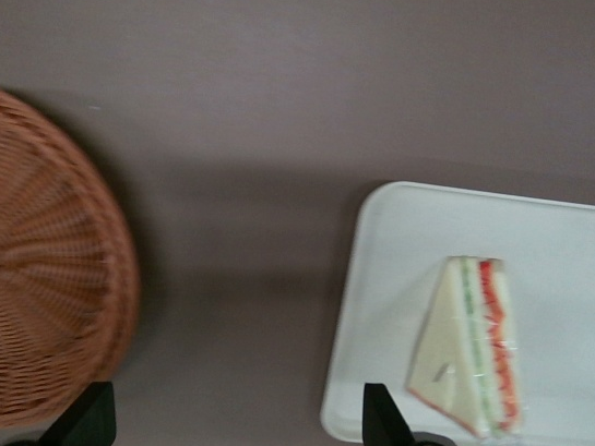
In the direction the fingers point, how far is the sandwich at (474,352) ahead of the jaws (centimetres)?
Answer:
I'd say 16.3 centimetres.
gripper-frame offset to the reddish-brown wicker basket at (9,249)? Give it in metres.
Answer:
You'd move 0.211 metres left, 0.023 metres up and 0.201 metres forward.
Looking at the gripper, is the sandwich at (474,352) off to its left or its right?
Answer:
Right, I think.
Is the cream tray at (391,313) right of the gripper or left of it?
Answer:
Right, judging by the image.
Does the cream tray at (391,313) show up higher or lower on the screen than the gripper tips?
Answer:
In the 2D image, the cream tray at (391,313) appears higher than the gripper tips.
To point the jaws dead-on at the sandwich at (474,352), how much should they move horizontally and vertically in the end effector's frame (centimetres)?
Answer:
To center the sandwich at (474,352) on the tool axis, the gripper moves 17.2 centimetres right and 5.4 centimetres down.
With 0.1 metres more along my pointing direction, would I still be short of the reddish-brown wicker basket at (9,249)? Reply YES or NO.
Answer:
YES
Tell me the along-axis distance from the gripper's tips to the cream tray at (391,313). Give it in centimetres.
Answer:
22.7 centimetres.
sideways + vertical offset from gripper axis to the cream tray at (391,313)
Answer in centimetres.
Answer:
Aligning the claw with the cream tray at (391,313) in the tool frame takes 12.3 centimetres right and 4.2 centimetres down.
